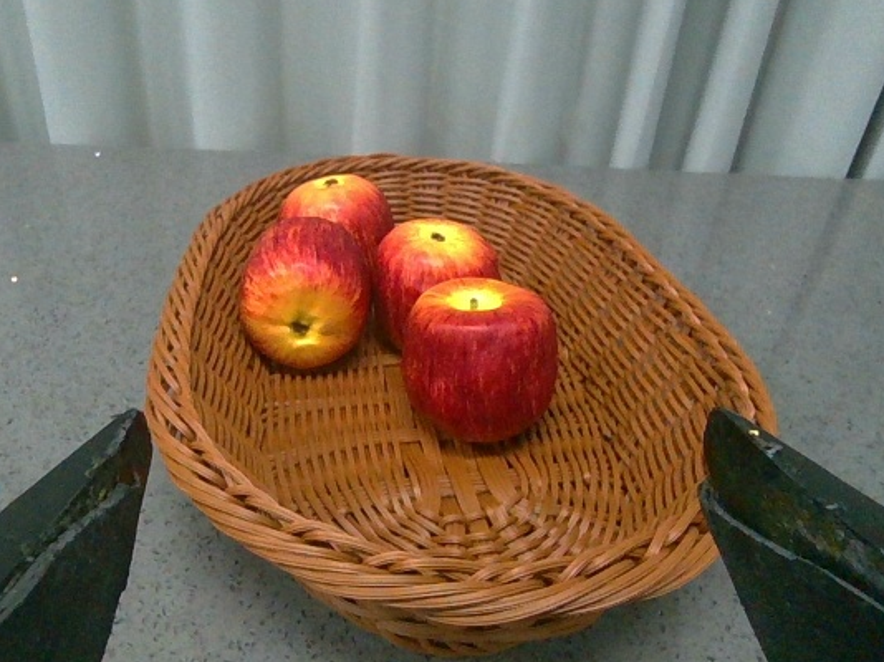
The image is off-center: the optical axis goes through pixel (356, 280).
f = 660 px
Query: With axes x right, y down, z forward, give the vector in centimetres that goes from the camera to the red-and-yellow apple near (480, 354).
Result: 4.9, 2.9, 26.1
